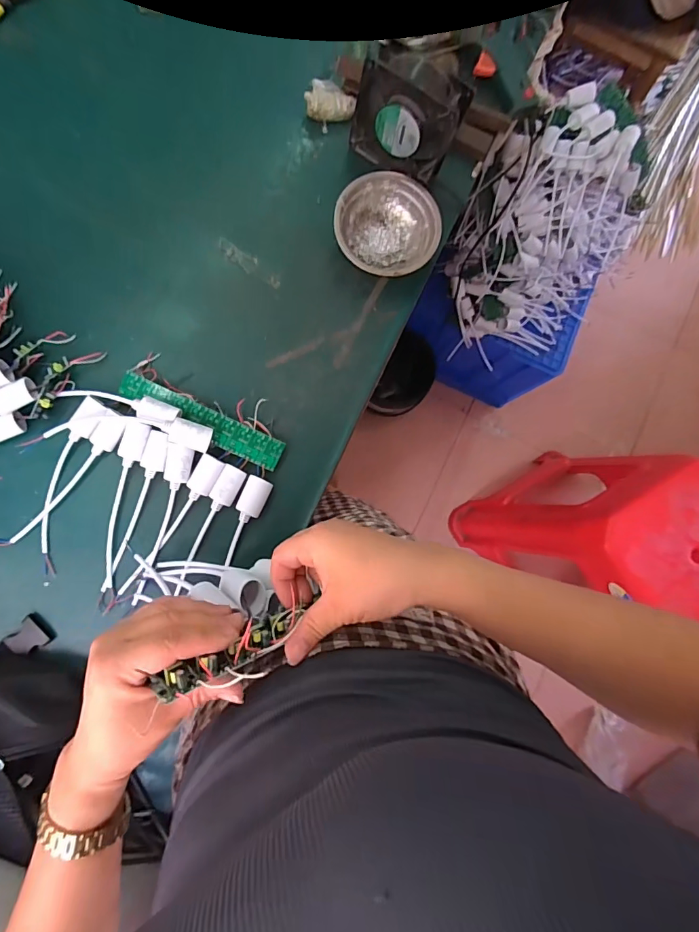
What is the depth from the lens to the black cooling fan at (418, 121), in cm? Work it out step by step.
Edges: (423, 59), (383, 168)
Real span across the line of sight ≈ 13.9 cm
Span in pixels = √((423 - 383)² + (168 - 59)²) = 116 px
Focal length ≈ 450 px
Distance from the camera = focal length × real span / span in pixels = 450 × 13.9 / 116 = 53.9 cm
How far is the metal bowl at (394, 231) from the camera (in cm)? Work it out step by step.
Edges: (333, 225), (442, 226)
Real span across the line of sight ≈ 13.7 cm
Span in pixels = √((442 - 333)² + (226 - 225)²) = 109 px
Distance from the camera = focal length × real span / span in pixels = 450 × 13.7 / 109 = 56.6 cm
